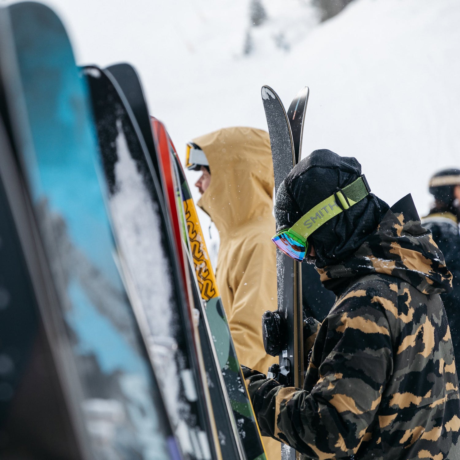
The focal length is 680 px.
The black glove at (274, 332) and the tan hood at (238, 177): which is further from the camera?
The tan hood.
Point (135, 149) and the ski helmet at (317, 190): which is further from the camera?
The ski helmet at (317, 190).
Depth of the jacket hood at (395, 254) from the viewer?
Roughly 1.69 metres.
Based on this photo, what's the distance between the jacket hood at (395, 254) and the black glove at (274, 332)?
Roughly 0.57 metres.
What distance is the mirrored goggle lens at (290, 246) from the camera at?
Roughly 1.89 metres.
